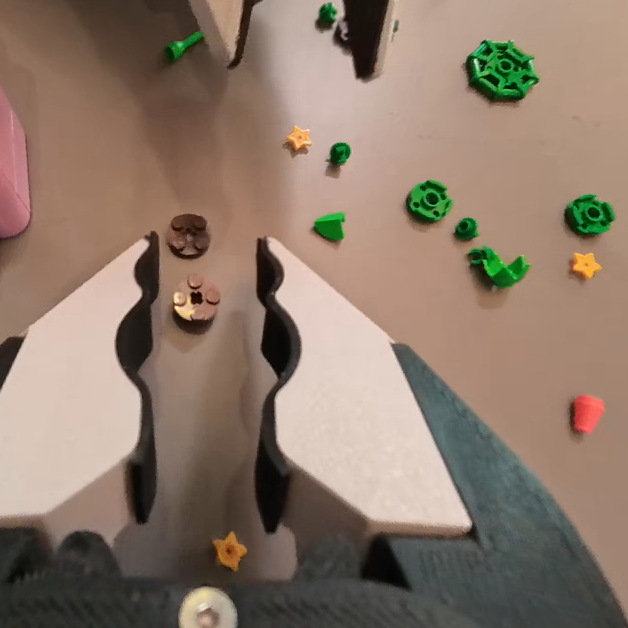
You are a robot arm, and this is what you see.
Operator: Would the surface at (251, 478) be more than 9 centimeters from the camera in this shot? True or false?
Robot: true
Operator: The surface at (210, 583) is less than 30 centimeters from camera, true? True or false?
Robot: true
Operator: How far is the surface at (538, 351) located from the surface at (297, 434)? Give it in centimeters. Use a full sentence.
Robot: The distance separating the surface at (538, 351) and the surface at (297, 434) is roughly 14.2 centimeters.
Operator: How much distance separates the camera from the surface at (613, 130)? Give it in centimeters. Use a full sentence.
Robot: The distance from the camera to the surface at (613, 130) is 22.9 centimeters.
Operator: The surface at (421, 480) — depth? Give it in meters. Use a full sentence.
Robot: The distance between the lens and the surface at (421, 480) is 0.074 meters.
